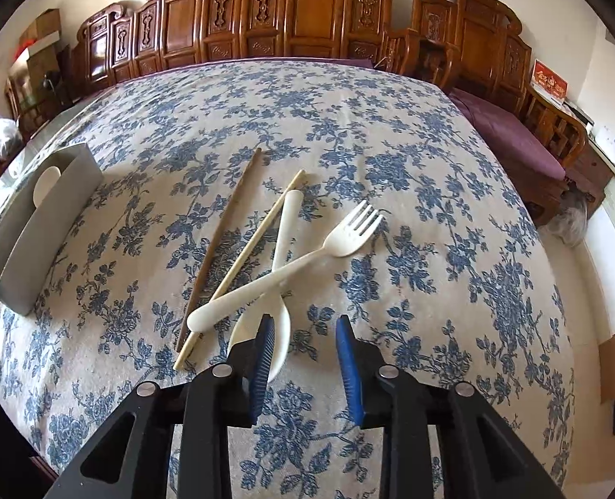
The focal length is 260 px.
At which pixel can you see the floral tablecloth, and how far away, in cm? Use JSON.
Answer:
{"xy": [410, 188], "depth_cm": 22.8}

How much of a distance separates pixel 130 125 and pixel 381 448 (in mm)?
507

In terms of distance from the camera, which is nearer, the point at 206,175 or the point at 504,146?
the point at 206,175

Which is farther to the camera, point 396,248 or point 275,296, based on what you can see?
point 396,248

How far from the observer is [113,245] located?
0.176m

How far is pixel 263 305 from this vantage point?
5.93 inches

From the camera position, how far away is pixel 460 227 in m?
0.204

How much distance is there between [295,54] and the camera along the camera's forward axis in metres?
0.945

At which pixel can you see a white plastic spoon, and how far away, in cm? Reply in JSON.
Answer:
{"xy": [280, 246], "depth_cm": 17.4}

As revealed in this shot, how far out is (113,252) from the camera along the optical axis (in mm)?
173

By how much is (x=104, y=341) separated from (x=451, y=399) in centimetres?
20.4

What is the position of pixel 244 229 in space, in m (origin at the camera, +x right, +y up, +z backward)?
(-0.048, 0.016, -0.191)

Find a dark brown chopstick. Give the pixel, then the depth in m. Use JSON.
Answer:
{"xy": [214, 244], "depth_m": 0.179}

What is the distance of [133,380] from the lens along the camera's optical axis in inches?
4.67

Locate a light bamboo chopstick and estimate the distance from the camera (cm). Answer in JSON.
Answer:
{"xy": [252, 243], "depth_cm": 17.9}

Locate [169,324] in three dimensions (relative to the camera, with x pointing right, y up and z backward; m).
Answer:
(-0.090, -0.048, -0.144)

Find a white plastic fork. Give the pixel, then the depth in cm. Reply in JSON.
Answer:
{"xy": [302, 263], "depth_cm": 16.6}

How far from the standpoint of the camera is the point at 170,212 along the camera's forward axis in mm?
200

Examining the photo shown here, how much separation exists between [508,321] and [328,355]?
0.493 feet

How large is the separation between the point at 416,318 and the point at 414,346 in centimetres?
2.0

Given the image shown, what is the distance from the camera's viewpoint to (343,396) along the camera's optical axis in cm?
12.5

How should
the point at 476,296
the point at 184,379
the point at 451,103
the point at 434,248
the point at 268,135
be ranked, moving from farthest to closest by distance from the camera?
the point at 451,103, the point at 268,135, the point at 434,248, the point at 476,296, the point at 184,379
